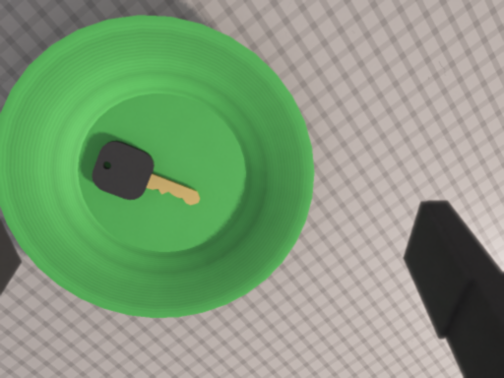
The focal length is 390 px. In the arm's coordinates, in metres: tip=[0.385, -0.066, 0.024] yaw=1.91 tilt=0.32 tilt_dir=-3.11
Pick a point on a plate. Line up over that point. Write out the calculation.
Plate: pixel (191, 141)
Going straight down, the gripper lands at: (209, 143)
Offset right in the image ≈ -0.009 m
Offset up in the image ≈ 0.002 m
Image right, in the arm's axes = (cos(yaw), sin(yaw)) = (cos(1.91), sin(1.91)) = (-0.333, 0.943)
Image up, in the arm's axes = (-sin(yaw), cos(yaw)) = (-0.943, -0.333)
Move = offset right × image right + offset up × image up = -0.009 × (-0.333, 0.943) + 0.002 × (-0.943, -0.333) = (0.001, -0.009) m
Goal = tip + move = (0.385, -0.066) + (0.001, -0.009) = (0.386, -0.075) m
Length of the move = √(0.001² + (-0.009)²) = 0.009 m
Already lined up (within 0.02 m)? 0.009 < 0.02, so yes
